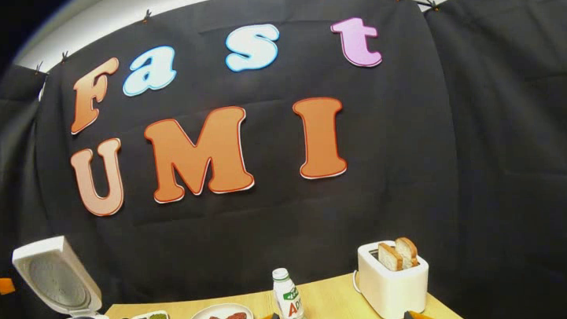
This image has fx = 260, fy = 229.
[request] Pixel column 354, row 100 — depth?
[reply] That's 869 millimeters.
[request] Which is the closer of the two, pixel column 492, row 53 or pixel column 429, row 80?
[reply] The nearer one is pixel column 492, row 53.
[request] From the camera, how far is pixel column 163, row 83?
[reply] It's about 834 millimeters away.
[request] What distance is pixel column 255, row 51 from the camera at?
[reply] About 852 millimeters.
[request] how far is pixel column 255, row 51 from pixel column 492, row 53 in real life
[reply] 844 millimeters or so.
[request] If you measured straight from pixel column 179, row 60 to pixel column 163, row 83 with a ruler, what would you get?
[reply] That's roughly 112 millimeters.
